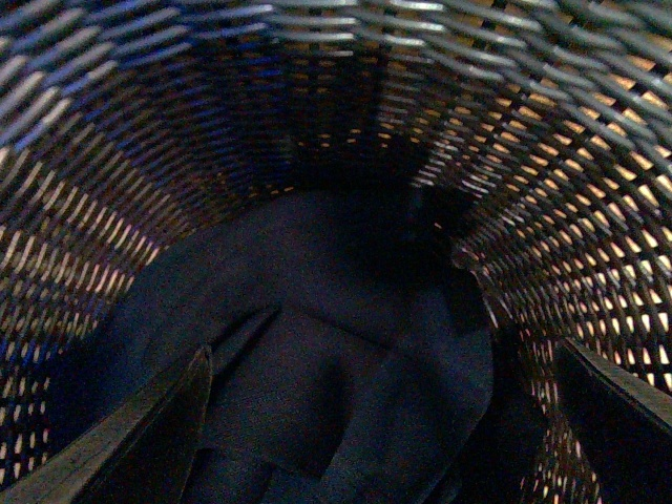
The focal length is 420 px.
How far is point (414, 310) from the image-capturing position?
230 millimetres

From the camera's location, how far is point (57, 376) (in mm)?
228

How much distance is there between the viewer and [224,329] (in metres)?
0.21

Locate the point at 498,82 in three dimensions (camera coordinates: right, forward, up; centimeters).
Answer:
(6.8, 17.6, 7.4)

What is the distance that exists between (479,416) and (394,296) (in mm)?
77

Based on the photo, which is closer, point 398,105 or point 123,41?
point 123,41

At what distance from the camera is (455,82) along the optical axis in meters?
0.18

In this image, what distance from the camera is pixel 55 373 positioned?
22.7 cm

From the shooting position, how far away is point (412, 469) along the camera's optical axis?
0.20 metres

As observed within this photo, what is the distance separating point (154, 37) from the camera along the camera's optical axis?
0.536 ft

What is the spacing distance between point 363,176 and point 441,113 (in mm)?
76

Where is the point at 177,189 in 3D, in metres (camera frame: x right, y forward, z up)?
(-0.099, 0.261, 0.042)

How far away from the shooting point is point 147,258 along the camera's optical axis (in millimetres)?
273

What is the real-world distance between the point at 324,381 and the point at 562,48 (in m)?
0.17

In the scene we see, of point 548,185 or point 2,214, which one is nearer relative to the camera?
point 2,214

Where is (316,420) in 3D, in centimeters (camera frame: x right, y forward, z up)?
(-0.9, 18.9, -7.4)

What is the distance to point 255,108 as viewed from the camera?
8.76 inches

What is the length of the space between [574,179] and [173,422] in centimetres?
20.4

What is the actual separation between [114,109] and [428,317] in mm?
186

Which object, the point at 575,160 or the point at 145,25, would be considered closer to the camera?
the point at 145,25

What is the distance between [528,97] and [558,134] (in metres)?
0.03

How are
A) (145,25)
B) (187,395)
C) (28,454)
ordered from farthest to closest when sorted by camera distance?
(28,454) > (145,25) > (187,395)

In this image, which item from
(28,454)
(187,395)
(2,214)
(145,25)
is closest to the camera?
(187,395)
